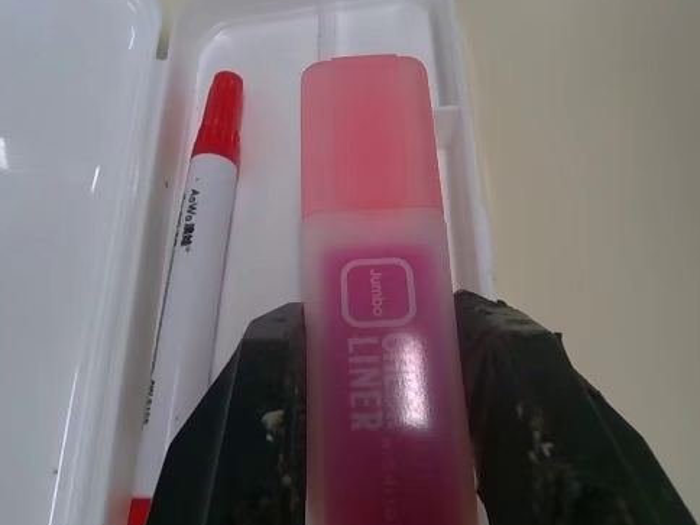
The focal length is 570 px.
Prompt: I want to know how far the spot at x=470, y=379 is from the camera.
Response: Close to 8.9 centimeters.

Prompt: Quick one: depth of the pink highlighter at pixel x=381, y=355?
Response: I'd estimate 8.8 centimeters.

Prompt: Is the gap between the camera and the spot at x=104, y=508 smaller than 30 centimeters? Return a boolean.
Response: true

Prompt: What depth would a depth sensor at the camera report for the spot at x=479, y=276?
Response: 13.0 centimeters.

Prompt: Depth reading at the spot at x=119, y=84?
Response: About 16.7 centimeters from the camera.

Prompt: Estimate the distance from the camera to the spot at x=517, y=362.
Response: It's about 7.7 centimeters away.

